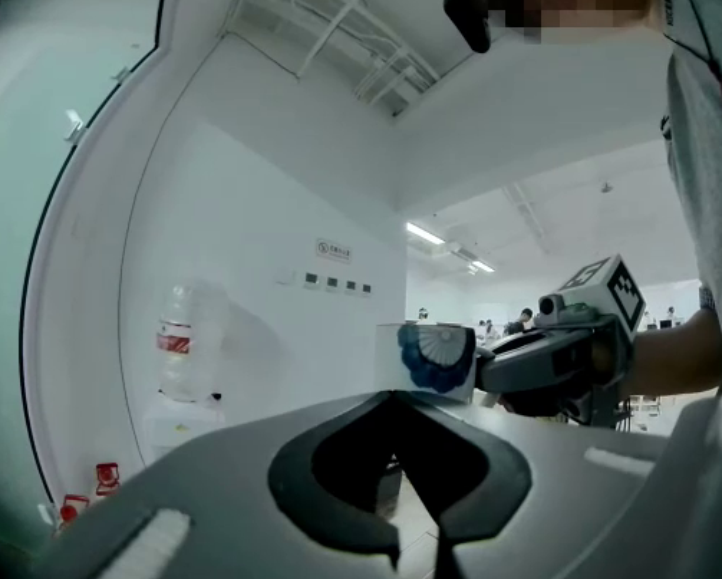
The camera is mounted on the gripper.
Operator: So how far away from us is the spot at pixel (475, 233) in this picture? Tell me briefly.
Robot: Around 404cm.
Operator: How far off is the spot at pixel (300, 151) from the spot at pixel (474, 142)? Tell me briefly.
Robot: approx 119cm
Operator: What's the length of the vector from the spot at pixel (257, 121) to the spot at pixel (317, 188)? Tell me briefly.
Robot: About 58cm apart.
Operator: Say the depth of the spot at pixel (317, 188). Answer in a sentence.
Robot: It's about 131cm away.
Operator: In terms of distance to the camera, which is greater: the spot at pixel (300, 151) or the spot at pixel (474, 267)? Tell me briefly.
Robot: Farther: the spot at pixel (474, 267)
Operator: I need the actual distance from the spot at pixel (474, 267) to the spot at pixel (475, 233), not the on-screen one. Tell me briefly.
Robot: 107cm
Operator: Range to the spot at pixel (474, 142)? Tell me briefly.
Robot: About 122cm.
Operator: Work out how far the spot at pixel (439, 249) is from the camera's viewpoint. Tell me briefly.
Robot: Roughly 418cm from the viewpoint.
